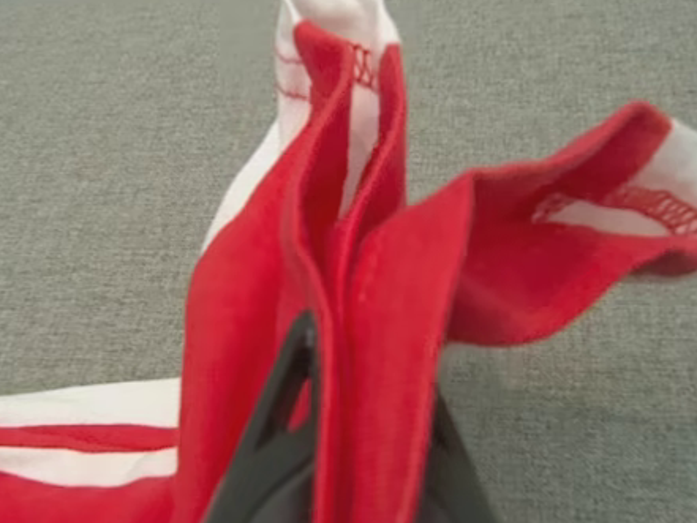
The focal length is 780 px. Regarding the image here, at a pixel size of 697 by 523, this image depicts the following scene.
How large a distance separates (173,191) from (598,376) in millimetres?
136

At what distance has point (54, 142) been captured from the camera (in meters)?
0.27

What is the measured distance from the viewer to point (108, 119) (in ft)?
0.89

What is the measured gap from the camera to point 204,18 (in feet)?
1.00

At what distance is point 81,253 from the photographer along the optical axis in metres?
0.23

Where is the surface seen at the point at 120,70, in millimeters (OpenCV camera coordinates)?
(-86, -72, 292)

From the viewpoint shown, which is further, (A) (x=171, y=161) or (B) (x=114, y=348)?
(A) (x=171, y=161)

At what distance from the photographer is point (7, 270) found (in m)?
0.23

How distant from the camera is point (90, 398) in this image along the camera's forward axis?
7.88 inches

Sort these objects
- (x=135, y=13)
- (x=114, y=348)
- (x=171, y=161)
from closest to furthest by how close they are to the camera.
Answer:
1. (x=114, y=348)
2. (x=171, y=161)
3. (x=135, y=13)

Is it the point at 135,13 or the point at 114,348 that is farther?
the point at 135,13

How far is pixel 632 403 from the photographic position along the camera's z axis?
17.8 cm

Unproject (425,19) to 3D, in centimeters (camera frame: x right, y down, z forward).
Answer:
(2.8, -8.6, 27.9)

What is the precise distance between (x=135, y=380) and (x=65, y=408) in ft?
0.06

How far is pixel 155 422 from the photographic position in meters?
0.19

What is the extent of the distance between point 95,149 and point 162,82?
0.04 metres

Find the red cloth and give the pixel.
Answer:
(354, 223)

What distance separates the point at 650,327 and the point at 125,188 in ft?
0.52
